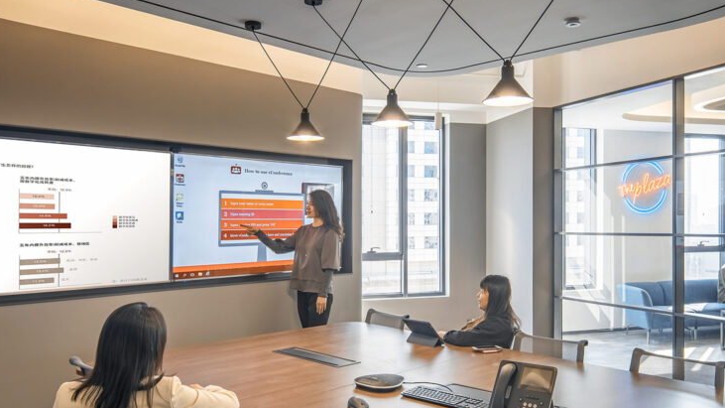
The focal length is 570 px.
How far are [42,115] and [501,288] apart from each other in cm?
315

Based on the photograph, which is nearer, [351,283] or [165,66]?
[165,66]

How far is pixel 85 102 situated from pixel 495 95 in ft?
9.14

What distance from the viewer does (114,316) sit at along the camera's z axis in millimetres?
2124

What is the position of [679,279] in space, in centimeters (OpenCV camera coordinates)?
(289, 69, 492)

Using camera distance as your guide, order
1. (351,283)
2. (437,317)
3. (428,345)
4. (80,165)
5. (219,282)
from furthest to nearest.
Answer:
(437,317)
(351,283)
(219,282)
(80,165)
(428,345)

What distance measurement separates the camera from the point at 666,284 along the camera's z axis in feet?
17.2

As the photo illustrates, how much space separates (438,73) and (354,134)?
122 cm

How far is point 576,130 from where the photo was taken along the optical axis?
6.24m

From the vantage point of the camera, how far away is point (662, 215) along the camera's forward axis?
17.1 feet

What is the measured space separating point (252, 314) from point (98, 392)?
2871 mm

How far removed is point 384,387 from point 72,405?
1.20 meters

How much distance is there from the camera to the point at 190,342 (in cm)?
458

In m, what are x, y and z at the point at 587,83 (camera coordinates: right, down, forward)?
(2.42, -1.28, 5.97)

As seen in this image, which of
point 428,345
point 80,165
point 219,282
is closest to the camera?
point 428,345

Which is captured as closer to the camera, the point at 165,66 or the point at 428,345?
the point at 428,345

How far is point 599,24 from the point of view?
369cm

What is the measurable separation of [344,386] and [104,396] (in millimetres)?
992

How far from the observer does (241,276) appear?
493cm

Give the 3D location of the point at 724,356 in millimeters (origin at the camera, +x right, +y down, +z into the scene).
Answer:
(3144, 1325, 4623)

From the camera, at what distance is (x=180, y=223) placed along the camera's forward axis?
4.58 metres

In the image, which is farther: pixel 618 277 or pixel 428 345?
pixel 618 277

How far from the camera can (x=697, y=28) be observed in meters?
4.76
